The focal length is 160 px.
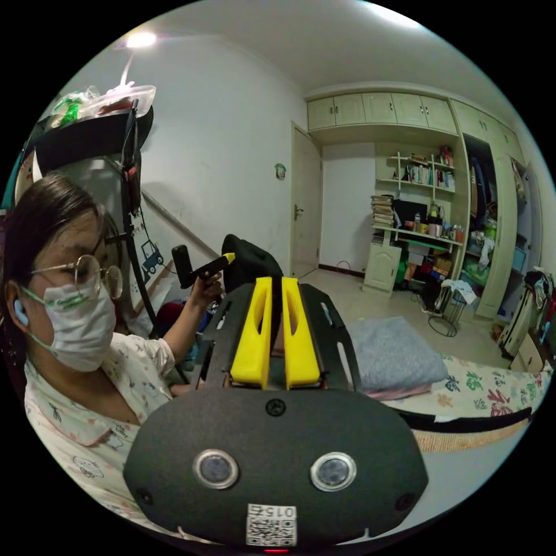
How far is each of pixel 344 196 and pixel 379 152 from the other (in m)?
1.223

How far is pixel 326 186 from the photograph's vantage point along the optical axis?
3197 mm

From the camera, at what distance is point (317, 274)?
11.676 ft

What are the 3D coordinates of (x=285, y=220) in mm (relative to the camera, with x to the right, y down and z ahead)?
(93, -981, 2483)

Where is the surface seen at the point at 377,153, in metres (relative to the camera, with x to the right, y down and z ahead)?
(1.916, -2.528, 2.242)

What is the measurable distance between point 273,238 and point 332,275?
1.774 m

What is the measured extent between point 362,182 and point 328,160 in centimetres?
92.1

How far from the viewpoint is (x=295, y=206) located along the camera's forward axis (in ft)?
8.614

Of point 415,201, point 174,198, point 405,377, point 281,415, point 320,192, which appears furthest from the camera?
point 320,192

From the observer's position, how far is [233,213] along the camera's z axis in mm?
1624

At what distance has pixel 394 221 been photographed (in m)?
2.082

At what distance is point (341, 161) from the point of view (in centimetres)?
277.8

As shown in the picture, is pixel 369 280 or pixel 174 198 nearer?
pixel 174 198

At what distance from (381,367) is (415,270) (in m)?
2.779

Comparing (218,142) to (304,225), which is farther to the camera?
(304,225)

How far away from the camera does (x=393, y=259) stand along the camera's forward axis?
223.4 centimetres

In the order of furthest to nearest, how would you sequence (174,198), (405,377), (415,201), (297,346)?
(415,201), (174,198), (405,377), (297,346)

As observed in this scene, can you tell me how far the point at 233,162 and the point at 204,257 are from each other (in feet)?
3.401

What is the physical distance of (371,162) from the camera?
7.927 feet

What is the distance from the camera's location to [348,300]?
7.921ft

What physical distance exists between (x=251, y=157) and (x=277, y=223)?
1016 millimetres

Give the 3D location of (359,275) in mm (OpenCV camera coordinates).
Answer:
(1800, -167, 3389)
